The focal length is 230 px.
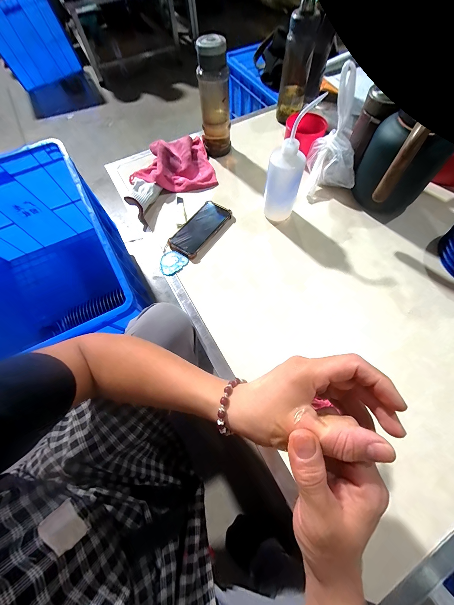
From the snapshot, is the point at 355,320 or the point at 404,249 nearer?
the point at 355,320

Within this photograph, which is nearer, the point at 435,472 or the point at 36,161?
the point at 435,472

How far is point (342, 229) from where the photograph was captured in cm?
53.6

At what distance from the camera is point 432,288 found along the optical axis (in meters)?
0.464

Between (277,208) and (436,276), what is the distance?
36.1 cm

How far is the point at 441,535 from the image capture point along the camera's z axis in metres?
0.306

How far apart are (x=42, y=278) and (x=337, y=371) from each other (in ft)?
4.428

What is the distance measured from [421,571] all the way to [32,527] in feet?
1.493

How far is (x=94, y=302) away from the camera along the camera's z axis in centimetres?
80.9

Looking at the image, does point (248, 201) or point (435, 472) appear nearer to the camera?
point (435, 472)

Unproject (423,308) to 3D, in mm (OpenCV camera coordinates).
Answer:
(380, 11, 443)

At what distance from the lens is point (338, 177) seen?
0.546m

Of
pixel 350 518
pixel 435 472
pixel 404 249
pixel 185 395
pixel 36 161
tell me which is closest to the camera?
pixel 350 518

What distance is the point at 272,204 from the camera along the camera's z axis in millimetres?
511

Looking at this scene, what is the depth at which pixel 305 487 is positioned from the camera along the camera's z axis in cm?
16.5

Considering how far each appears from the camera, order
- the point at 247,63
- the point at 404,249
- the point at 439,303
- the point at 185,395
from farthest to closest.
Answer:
the point at 247,63 > the point at 404,249 > the point at 439,303 > the point at 185,395

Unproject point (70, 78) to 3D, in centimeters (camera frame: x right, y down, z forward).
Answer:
(-115.4, -165.1, 168.6)

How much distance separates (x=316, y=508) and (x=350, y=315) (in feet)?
1.151

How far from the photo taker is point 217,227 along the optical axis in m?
0.543

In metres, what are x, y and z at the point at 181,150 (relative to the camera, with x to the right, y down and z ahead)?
(-0.126, -0.425, 0.638)

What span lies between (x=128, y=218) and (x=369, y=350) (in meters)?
1.159

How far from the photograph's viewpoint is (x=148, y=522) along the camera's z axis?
0.346 meters

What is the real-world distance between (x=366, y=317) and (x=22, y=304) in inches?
60.30
